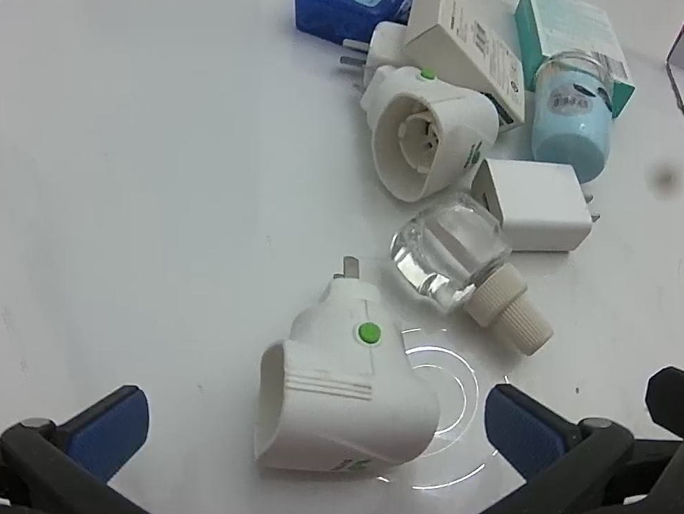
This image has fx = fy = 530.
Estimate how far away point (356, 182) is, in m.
0.256
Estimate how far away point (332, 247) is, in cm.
23.7
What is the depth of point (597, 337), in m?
0.225
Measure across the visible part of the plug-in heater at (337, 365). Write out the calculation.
True size ≈ 5.0 cm
Edge pixels: (261, 360), (414, 370)
Apparent size = √((414 - 261)² + (370 - 360)²) = 153 px
